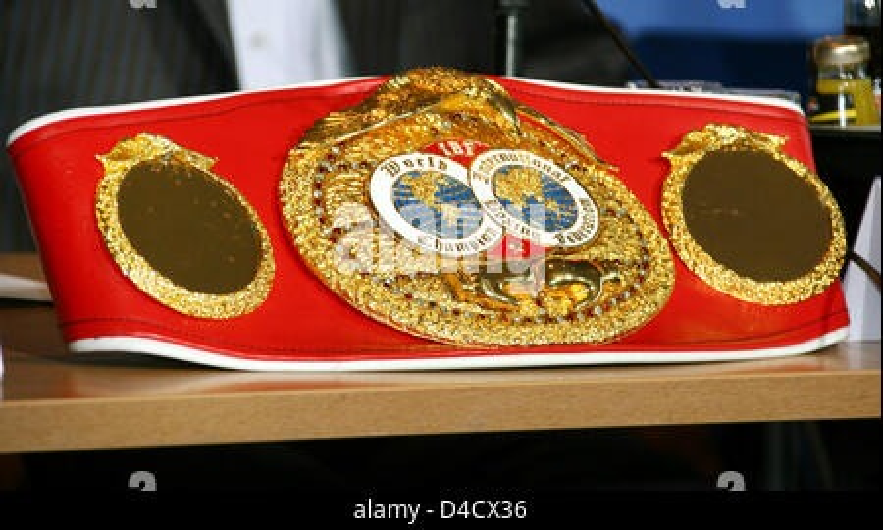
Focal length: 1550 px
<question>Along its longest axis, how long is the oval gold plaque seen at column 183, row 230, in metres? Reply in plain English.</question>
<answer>Roughly 0.125 m.</answer>
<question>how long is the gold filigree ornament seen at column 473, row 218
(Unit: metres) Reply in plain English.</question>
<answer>Roughly 0.251 m at its longest.</answer>
